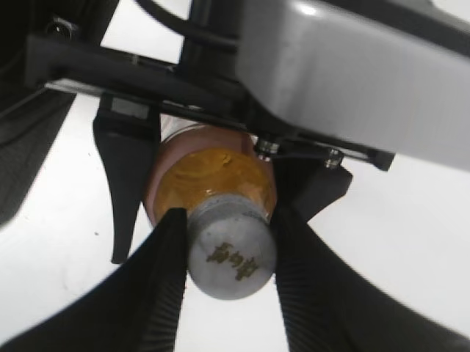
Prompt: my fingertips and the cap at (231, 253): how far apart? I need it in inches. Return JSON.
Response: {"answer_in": 0.6}

